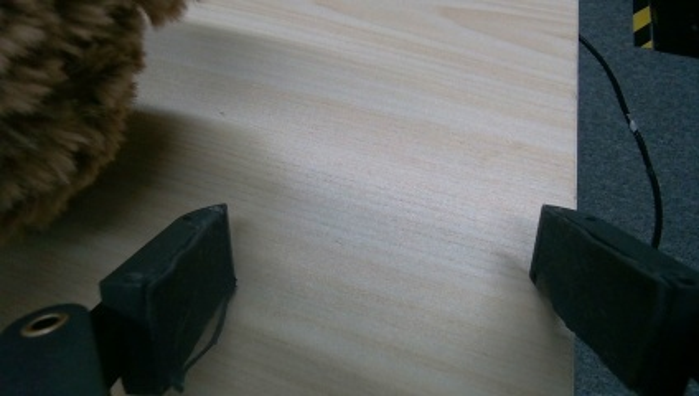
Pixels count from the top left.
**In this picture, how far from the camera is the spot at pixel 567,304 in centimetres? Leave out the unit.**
7.6

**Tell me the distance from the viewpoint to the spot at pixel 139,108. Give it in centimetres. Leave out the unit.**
13.2

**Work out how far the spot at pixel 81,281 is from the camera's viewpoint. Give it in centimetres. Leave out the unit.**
10.1

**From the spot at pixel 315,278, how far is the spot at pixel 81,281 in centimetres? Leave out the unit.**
6.7

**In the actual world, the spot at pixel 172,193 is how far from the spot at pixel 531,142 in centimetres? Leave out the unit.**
12.1

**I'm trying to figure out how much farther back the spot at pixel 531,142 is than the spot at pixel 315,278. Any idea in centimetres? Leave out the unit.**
2.1

